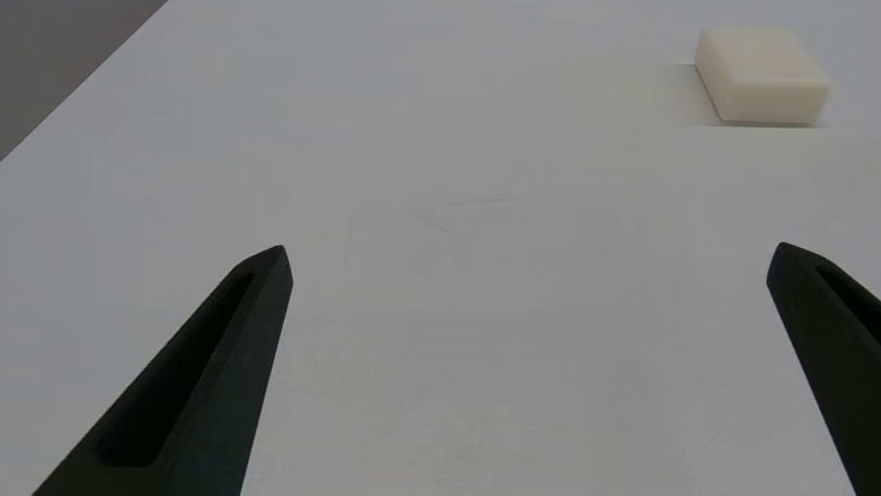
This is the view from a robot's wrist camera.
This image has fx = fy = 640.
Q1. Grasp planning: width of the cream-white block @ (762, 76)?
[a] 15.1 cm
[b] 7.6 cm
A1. [b] 7.6 cm

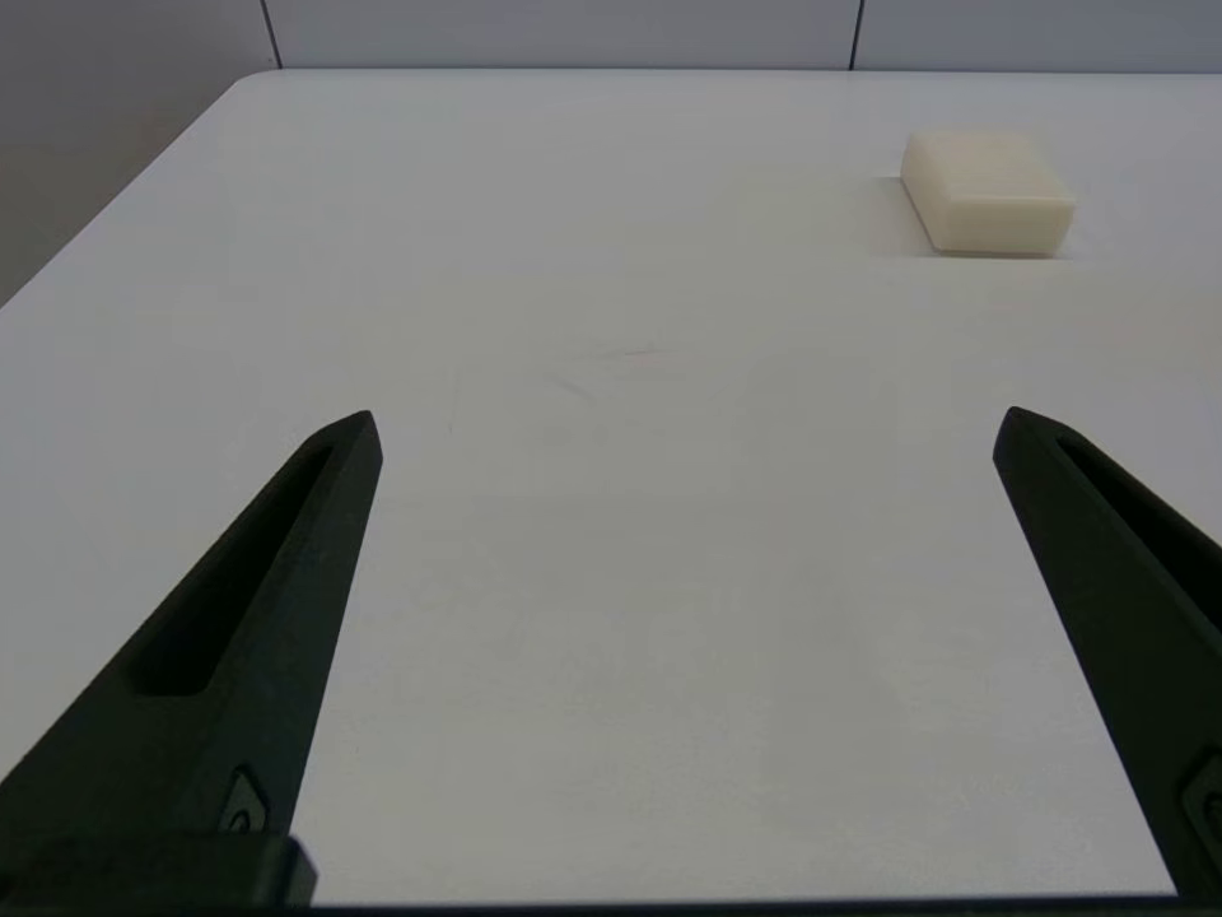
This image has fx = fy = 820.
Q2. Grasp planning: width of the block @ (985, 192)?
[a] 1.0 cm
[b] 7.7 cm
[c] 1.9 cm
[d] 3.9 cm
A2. [b] 7.7 cm

